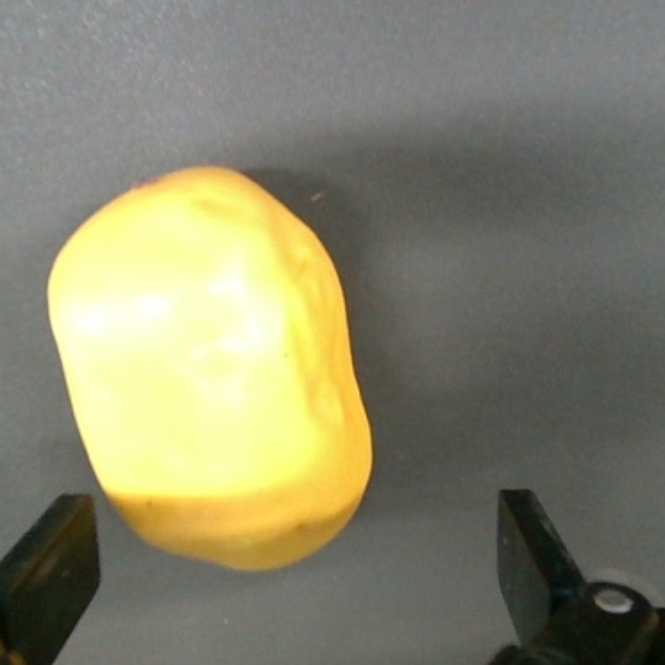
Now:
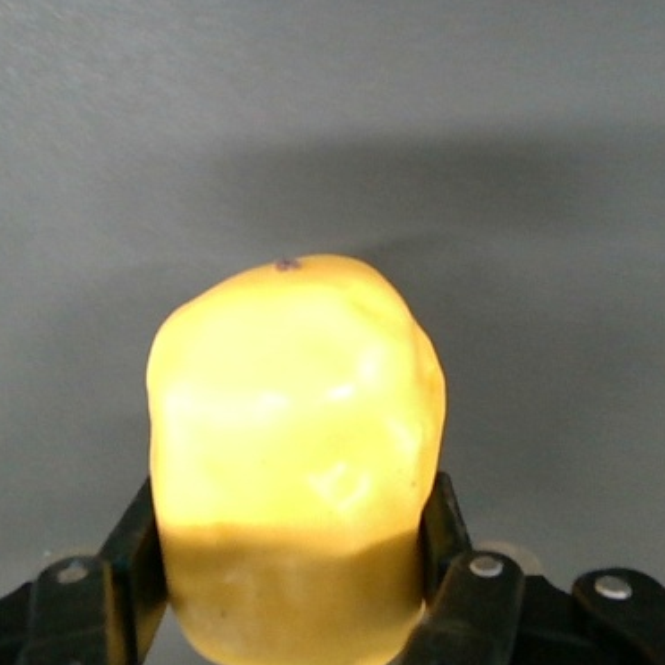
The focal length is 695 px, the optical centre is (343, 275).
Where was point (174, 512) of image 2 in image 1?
moved
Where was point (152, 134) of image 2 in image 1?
[128, 20]
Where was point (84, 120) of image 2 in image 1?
[48, 10]
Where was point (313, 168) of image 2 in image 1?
[318, 46]
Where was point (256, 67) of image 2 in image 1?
out of view
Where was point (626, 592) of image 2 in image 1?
on the gripper
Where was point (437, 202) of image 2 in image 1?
[465, 76]
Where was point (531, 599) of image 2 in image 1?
on the gripper
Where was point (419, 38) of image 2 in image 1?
out of view
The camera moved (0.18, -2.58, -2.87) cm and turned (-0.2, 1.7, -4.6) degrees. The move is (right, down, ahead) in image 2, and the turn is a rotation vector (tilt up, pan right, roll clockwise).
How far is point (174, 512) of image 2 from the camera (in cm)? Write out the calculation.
Same point in image 1: it moved, so can't triangulate
Depth by eye ≈ 12.8 cm
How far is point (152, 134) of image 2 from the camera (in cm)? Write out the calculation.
Same point in image 1: (128, 20)
Lens distortion: small
Corrected for the turn = (128, 20) rotated by (0.2, -1.7, 4.6) degrees = (126, -3)
Disparity in y = -3 − 134 = -137 px
Pixels from centre = -3 − 275 = -278 px
Depth = (focal length × move down − pixels from centre × move ahead) ÷ disparity = (695 × (-2.58) − (-278) × (-2.87)) ÷ (-137) = (-1793.1 − 797.86) ÷ (-137) = -2590.96 ÷ (-137) = 18.9 cm
